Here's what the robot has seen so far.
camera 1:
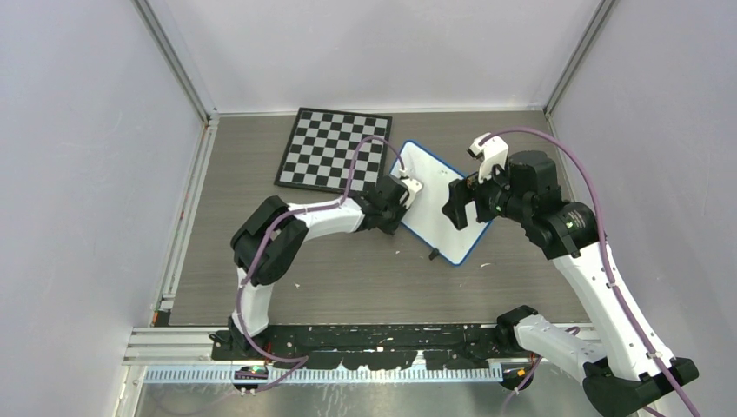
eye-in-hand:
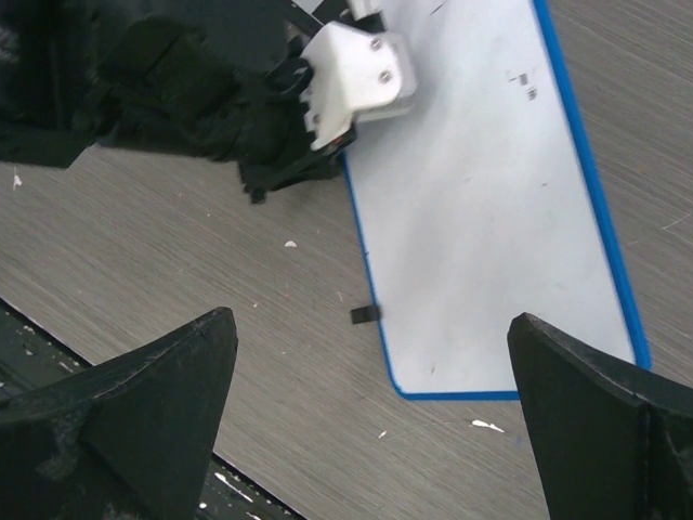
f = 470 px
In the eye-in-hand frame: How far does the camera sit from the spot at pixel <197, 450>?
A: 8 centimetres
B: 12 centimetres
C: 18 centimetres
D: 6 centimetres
B
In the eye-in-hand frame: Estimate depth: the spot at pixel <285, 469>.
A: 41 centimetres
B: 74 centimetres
A
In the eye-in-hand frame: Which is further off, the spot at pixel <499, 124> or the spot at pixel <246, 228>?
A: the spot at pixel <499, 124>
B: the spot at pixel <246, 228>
B
